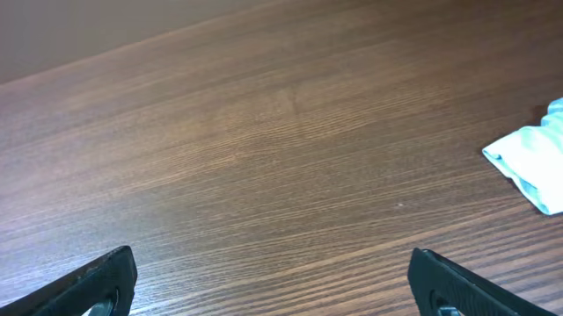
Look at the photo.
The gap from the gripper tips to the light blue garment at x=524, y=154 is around 9.2in.
